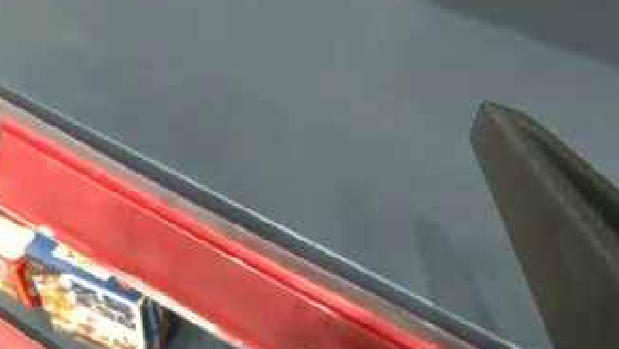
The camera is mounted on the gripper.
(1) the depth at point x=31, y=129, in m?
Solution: 0.222
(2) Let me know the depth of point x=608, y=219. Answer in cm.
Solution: 10.2
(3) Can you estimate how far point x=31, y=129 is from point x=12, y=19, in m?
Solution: 0.060
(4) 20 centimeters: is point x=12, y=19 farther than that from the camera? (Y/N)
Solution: Y
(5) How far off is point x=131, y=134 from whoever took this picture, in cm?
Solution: 22.3
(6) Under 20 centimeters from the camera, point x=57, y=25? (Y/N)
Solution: N
